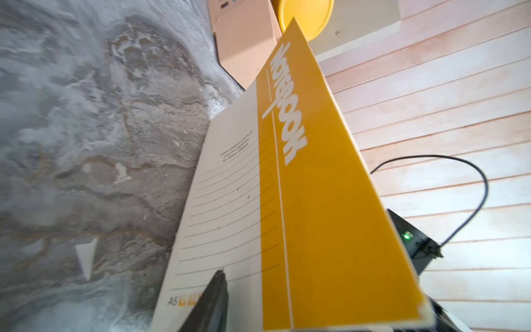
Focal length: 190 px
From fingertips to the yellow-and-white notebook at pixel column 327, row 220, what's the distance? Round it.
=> 5 centimeters in a straight line.
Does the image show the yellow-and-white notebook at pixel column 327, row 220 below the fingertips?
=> No.
